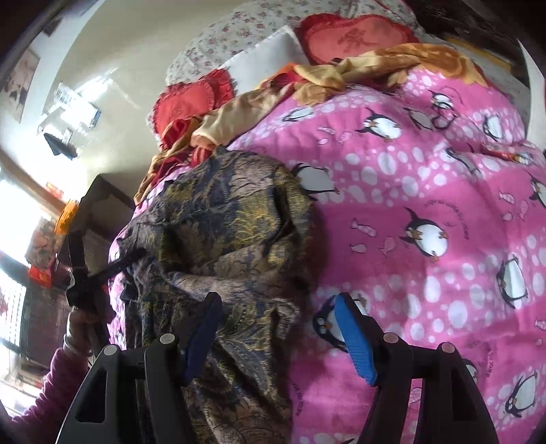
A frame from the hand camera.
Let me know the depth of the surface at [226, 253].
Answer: 23.5 cm
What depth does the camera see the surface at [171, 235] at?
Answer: 30.3 cm
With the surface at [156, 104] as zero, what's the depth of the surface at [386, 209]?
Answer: -52.8 cm
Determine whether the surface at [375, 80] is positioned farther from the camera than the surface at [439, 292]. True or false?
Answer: true
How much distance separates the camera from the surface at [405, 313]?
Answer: 14.7 cm
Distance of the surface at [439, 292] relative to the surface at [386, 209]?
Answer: 9.4 cm
